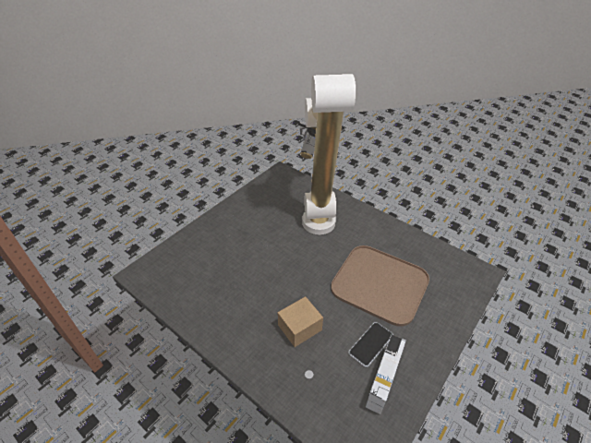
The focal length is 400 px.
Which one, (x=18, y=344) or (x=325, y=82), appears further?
(x=18, y=344)

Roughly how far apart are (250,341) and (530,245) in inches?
80.76

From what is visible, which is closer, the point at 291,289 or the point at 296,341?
the point at 296,341

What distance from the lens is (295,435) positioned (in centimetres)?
100.8

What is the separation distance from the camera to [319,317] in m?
1.172

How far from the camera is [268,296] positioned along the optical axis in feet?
4.301

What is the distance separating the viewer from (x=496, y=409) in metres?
1.762

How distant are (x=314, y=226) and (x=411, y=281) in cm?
39.6

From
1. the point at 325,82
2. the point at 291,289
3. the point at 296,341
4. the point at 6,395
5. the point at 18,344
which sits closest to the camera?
the point at 325,82

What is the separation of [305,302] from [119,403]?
1132 millimetres

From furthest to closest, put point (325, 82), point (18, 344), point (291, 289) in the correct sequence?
1. point (18, 344)
2. point (291, 289)
3. point (325, 82)

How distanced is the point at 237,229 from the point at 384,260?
56.0cm

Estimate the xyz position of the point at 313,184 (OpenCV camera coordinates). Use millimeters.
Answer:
(62, -128, 1371)

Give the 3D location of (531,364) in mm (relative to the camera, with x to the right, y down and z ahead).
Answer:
(1128, 682, 1915)

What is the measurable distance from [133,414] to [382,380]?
1.248 metres

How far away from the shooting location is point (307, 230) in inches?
59.80

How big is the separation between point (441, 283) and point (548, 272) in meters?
1.371

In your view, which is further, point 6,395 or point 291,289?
point 6,395

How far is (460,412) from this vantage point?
1.753 metres

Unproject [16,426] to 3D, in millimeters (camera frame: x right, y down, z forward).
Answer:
(-1185, 872, 1700)

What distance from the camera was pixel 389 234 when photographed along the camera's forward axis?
59.76 inches

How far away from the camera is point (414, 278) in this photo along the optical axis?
1.365 meters

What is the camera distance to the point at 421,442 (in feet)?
5.459
